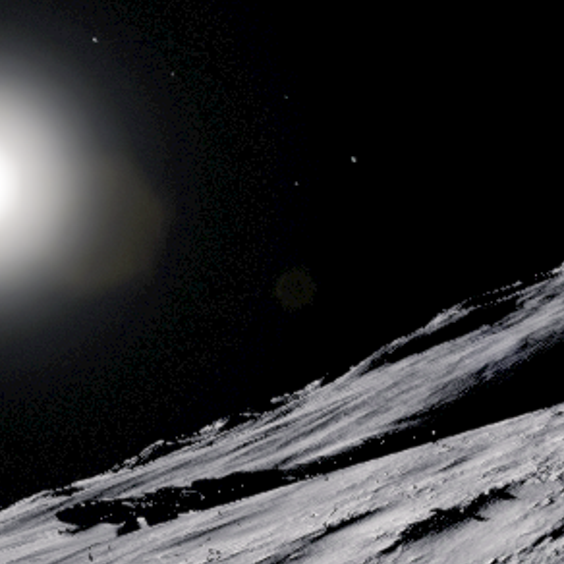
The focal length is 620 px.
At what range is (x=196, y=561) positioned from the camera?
4.62 meters

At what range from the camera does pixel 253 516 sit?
6.07 m

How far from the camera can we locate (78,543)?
16163 millimetres

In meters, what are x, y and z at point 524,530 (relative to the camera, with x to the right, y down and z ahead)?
(0.87, 0.89, 2.04)

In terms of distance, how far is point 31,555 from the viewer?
52.9 feet

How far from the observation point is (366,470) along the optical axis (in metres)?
6.42

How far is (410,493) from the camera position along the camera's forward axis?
3.77 metres

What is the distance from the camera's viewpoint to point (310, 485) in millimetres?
6876

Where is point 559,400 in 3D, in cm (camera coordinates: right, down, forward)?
(3459, 1504, 7120)

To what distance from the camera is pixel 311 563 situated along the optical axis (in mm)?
2859

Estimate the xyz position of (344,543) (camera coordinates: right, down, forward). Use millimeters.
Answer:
(326, 1298, 2942)

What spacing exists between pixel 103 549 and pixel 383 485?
509 cm

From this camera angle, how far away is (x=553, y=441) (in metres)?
3.64

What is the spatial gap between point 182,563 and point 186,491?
120 ft
